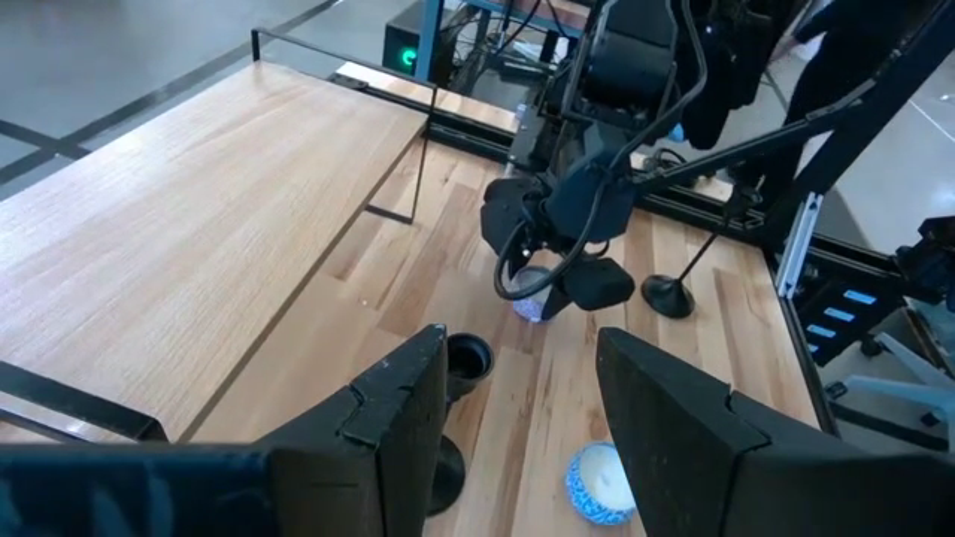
Measured only along the gripper's pointing direction, how far away from the fingertips is the black round-cupped candle stick holder located at [469, 349] (m)? A rough figure will do. Use a full sentence.
The fingertips would draw even with the black round-cupped candle stick holder located at [469, 349] after a forward move of 0.16m.
Are the gripper and the black round-cupped candle stick holder located at [469, 349] aligned to within 0.04m? Write 1 for yes and 0 for no.
0
